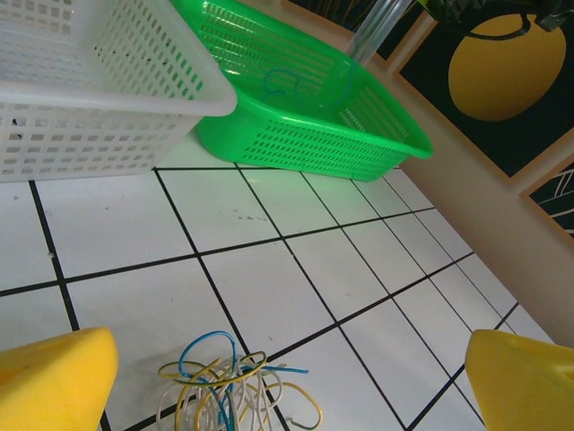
how far till the fingertips are even with the green basket near (290, 125)
(in inches)
Answer:
11.7 inches
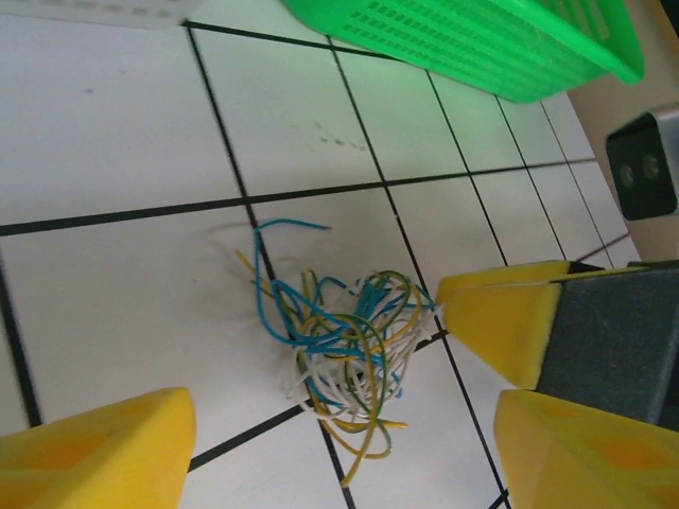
how far till the fingertips are even with the white basket near (150, 16)
(in inches)
Answer:
5.7 inches
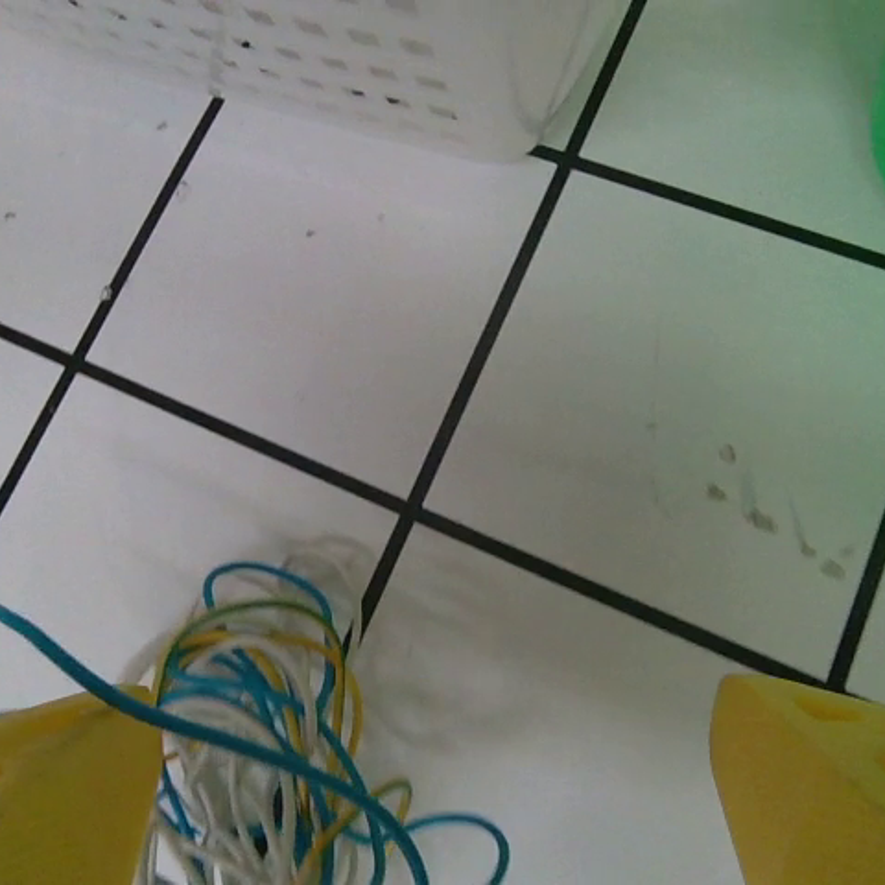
how far till the fingertips are even with the white basket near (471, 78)
(in inches)
Answer:
3.4 inches
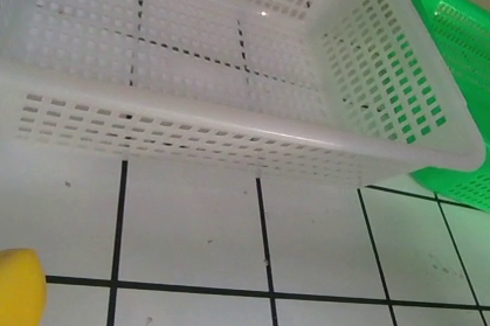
how far till the fingertips are even with the white basket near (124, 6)
(in inches)
Answer:
12.4 inches
